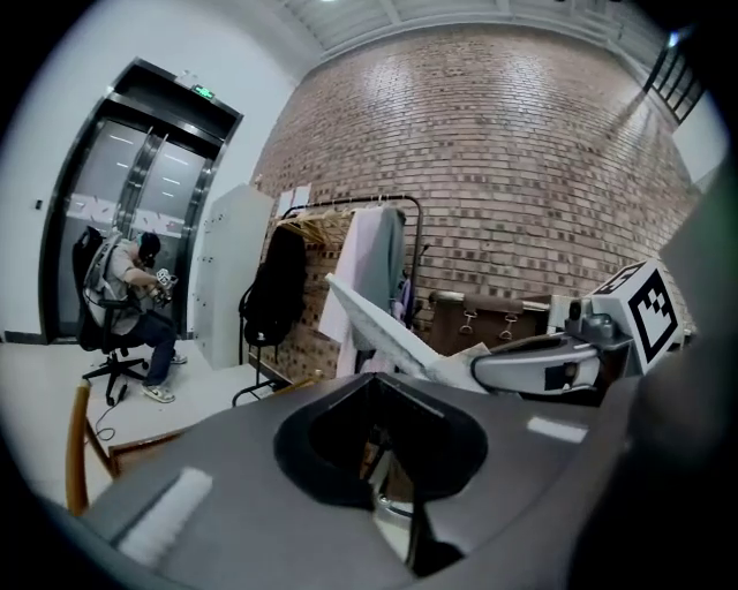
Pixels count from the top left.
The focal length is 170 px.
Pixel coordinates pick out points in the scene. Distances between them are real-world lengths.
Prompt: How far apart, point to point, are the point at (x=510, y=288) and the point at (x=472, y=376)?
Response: A string stretched from the point at (x=510, y=288) to the point at (x=472, y=376) would measure 90 cm.

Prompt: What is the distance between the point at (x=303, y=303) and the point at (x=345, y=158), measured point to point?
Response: A string stretched from the point at (x=303, y=303) to the point at (x=345, y=158) would measure 127 cm.

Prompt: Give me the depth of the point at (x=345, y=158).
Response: Looking through the camera, the point at (x=345, y=158) is about 127 cm away.

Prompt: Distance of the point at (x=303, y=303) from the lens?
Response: The camera sees the point at (x=303, y=303) at a depth of 134 cm.

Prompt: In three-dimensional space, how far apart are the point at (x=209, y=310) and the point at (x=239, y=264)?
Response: The straight-line distance between the point at (x=209, y=310) and the point at (x=239, y=264) is 55 cm.

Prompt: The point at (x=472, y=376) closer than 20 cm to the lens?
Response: yes

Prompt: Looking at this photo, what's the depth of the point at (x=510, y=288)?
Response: Relative to the camera, the point at (x=510, y=288) sits at a depth of 76 cm.

